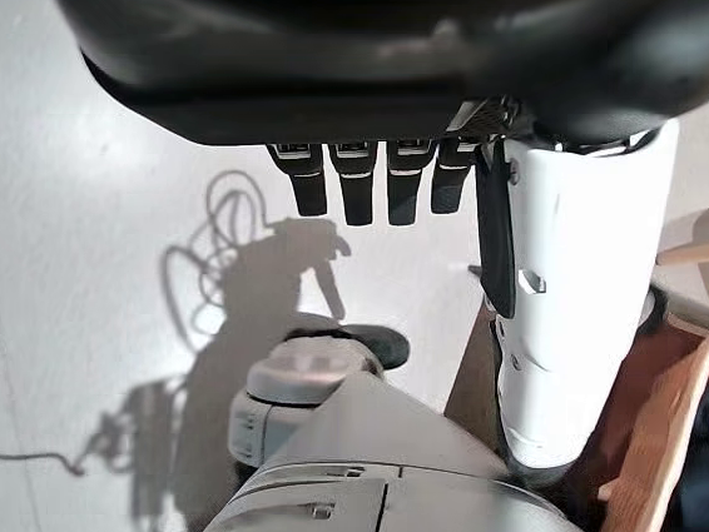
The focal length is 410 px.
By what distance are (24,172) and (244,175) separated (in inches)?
11.51

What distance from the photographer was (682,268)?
2.434 ft

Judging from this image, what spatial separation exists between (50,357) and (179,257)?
20.5cm

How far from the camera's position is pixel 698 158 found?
0.810 meters

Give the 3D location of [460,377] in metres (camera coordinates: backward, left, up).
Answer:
(-0.622, -0.163, -0.171)

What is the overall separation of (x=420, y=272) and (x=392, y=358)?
0.137 metres

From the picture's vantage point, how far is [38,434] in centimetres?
55.7

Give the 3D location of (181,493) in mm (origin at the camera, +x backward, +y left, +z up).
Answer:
(-574, 232, -305)

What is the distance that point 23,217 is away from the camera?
22.62 inches

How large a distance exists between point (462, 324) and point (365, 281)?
170 millimetres

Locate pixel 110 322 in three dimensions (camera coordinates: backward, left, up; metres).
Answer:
(-0.566, 0.324, -0.074)

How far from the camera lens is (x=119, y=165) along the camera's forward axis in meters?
0.579

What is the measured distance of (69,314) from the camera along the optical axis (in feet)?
1.865

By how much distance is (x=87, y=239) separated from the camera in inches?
22.57

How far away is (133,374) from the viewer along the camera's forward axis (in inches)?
22.38

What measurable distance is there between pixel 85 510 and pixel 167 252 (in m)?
0.347

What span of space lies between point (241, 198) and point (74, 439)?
0.382 metres

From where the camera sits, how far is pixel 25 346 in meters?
0.561
